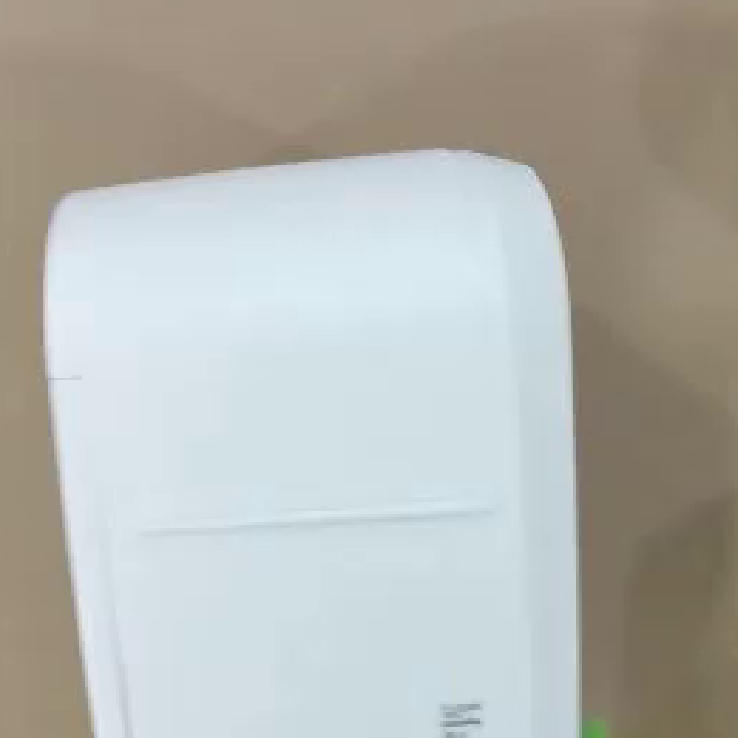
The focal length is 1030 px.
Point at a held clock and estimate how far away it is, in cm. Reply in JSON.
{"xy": [307, 569], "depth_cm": 9.2}
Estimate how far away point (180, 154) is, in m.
0.151
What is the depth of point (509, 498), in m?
0.090
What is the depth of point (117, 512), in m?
0.092
